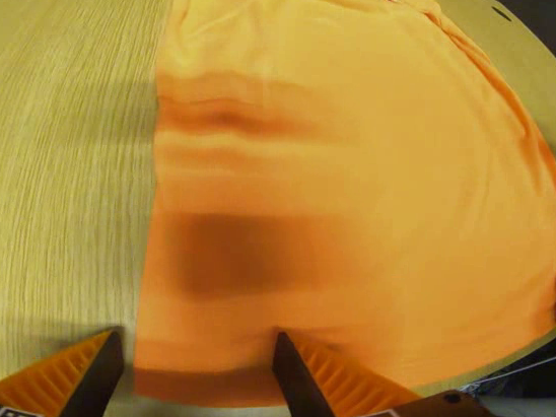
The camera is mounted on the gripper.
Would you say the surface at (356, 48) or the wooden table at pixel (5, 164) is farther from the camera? The surface at (356, 48)
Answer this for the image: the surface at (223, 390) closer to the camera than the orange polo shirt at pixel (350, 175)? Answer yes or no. Yes
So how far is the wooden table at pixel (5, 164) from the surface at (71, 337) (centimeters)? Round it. 12 centimeters
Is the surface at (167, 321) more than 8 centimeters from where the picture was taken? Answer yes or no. Yes
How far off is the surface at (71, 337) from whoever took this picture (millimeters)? 117 millimeters
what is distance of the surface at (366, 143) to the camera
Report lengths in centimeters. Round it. 19 centimeters
